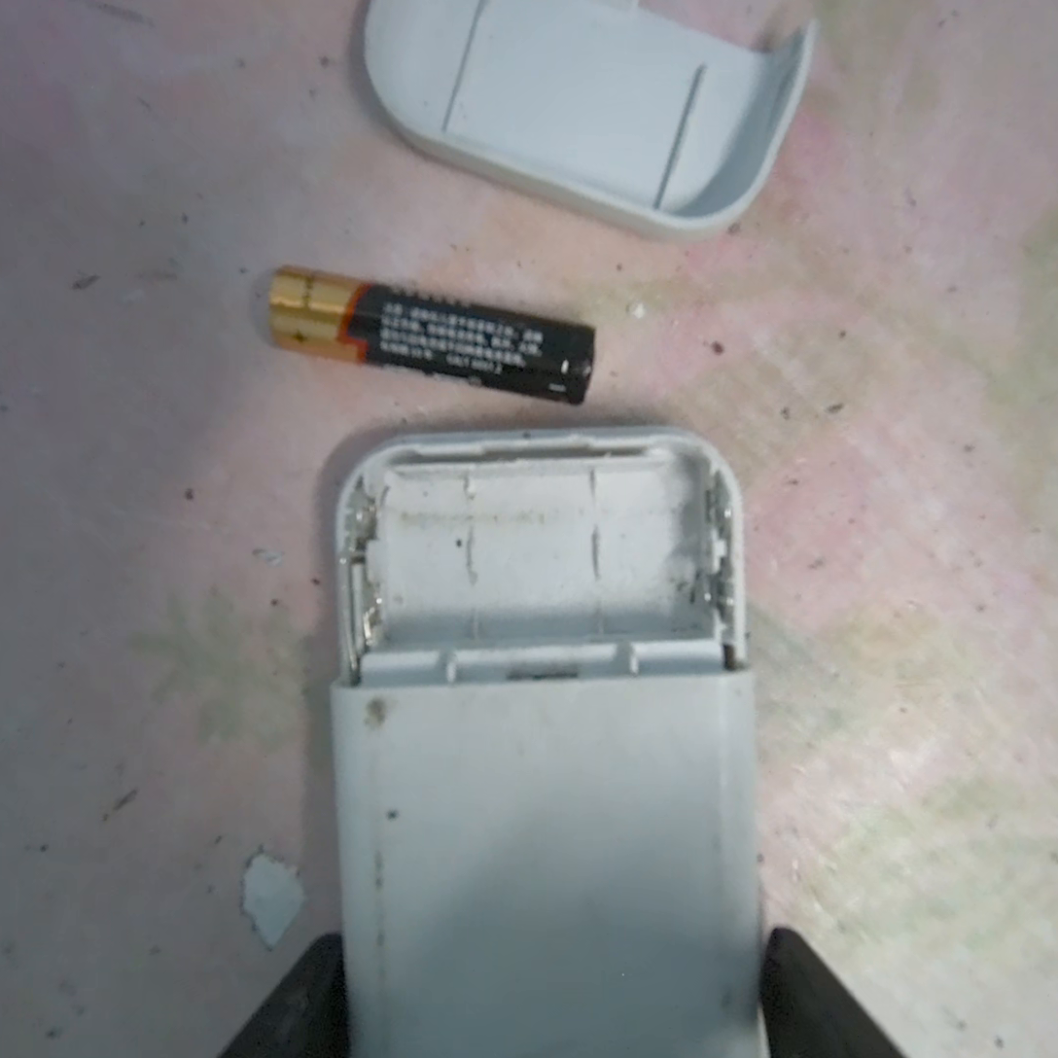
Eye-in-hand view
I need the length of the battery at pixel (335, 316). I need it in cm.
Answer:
Probably 4.4 centimeters.
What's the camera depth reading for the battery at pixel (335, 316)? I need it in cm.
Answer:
8.7 centimeters.
